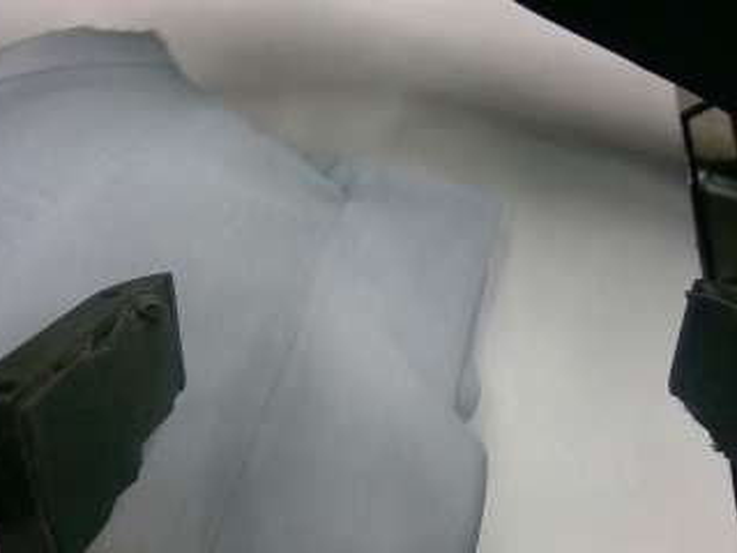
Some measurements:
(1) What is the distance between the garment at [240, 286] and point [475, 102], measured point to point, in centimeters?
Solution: 16.2
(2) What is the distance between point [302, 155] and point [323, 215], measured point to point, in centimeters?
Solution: 4.1
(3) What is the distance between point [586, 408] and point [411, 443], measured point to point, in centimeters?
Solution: 6.8
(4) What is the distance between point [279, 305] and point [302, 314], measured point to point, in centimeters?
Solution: 0.9
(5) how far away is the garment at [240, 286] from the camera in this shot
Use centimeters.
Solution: 17.9
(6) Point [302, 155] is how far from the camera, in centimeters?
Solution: 23.0
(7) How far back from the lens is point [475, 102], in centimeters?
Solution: 26.1
